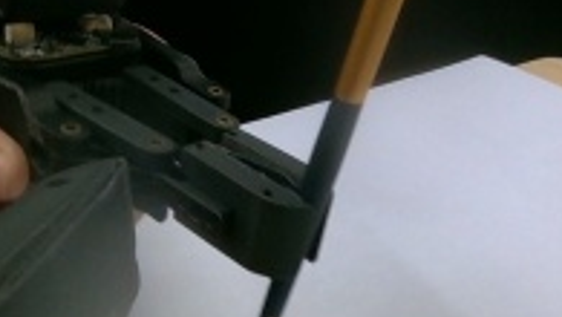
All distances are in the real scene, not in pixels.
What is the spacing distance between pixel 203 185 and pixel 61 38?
0.076 metres

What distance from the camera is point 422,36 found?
3.704ft

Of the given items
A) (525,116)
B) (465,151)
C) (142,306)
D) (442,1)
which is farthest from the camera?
(442,1)

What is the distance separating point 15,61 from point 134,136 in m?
0.045

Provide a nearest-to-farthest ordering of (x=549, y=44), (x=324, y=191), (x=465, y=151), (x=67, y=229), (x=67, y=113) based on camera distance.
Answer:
(x=67, y=229), (x=324, y=191), (x=67, y=113), (x=465, y=151), (x=549, y=44)

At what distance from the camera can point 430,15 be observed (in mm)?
1123

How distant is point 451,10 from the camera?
1139mm

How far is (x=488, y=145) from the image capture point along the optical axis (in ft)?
1.584

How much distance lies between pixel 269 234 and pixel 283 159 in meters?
0.028

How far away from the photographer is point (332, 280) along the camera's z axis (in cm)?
37.0

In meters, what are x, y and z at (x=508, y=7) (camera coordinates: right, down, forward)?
(0.480, -0.319, 1.262)

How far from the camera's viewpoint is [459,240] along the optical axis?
386mm

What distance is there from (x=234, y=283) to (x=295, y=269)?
0.227m

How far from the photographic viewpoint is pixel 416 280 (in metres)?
0.359

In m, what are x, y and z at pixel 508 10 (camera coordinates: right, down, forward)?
(0.481, -0.313, 1.265)

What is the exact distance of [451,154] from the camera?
18.87 inches

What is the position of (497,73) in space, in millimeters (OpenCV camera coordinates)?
(217, -85, 604)

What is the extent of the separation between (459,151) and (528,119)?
81 mm

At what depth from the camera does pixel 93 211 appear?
0.080 meters

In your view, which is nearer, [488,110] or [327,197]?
[327,197]

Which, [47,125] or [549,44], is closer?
[47,125]

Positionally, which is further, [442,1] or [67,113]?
[442,1]

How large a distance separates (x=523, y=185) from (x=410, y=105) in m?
0.162
